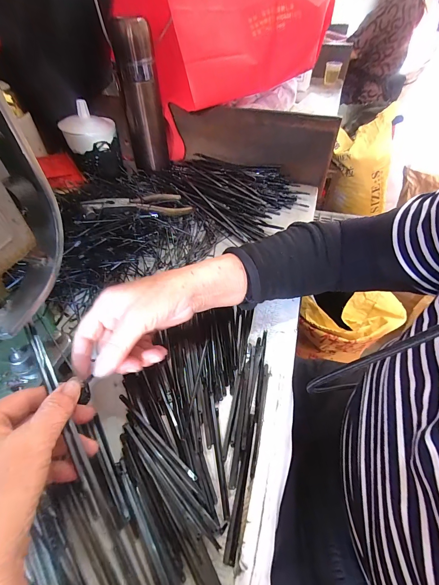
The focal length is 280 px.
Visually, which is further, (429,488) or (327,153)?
(327,153)

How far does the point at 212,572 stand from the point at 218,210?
1.402 feet

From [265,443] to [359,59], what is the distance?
1996mm

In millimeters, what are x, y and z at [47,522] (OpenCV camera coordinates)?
(-124, 165, 199)

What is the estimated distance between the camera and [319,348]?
0.668m

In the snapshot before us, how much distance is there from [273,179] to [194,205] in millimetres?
154

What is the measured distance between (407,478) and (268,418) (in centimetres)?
10.4

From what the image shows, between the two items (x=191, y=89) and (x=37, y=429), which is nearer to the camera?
(x=37, y=429)

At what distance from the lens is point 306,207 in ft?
1.610

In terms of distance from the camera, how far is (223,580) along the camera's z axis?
18.3 cm

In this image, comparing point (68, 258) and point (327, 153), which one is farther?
point (327, 153)

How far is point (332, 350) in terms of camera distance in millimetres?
663

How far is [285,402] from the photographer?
257 millimetres

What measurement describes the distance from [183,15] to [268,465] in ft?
2.056

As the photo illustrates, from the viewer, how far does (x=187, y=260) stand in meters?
0.395

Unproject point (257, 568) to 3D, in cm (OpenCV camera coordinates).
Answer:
(2.5, 18.3, 18.3)

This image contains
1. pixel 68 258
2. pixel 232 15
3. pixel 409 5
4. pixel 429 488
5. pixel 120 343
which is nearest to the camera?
pixel 429 488

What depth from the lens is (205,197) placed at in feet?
1.560

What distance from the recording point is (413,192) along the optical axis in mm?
971

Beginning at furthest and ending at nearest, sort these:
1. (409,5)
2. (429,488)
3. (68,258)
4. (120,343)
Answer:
(409,5) → (68,258) → (120,343) → (429,488)

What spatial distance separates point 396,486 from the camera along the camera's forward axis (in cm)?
18.4

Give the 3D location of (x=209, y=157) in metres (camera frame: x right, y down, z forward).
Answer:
(-0.020, -0.277, 0.566)

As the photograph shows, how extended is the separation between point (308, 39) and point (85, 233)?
609mm
